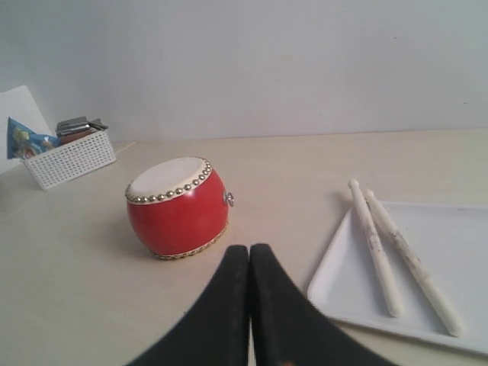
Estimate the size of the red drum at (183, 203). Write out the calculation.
Physical size: about 13.6 cm
Opposite edges: (138, 236), (219, 178)
Size in the image = sqrt((219 - 138)^2 + (236 - 178)^2) = 100 px
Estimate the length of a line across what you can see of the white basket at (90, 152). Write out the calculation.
Physical size: about 9.1 cm
Opposite edges: (64, 145), (76, 177)
Size in the image = sqrt((76 - 64)^2 + (177 - 145)^2) = 34 px
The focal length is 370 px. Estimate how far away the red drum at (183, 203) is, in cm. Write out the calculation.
Distance = focal length * physical size / size in the image = 370 * 13.6 / 100 = 50.3 cm
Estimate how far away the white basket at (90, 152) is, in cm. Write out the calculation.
Distance = focal length * physical size / size in the image = 370 * 9.1 / 34 = 99.0 cm
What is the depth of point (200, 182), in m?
0.490
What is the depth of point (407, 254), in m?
0.388
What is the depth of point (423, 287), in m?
0.355
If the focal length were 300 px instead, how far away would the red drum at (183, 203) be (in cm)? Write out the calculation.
Distance = focal length * physical size / size in the image = 300 * 13.6 / 100 = 40.8 cm
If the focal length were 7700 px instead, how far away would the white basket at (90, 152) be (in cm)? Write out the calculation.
Distance = focal length * physical size / size in the image = 7700 * 9.1 / 34 = 2060.9 cm
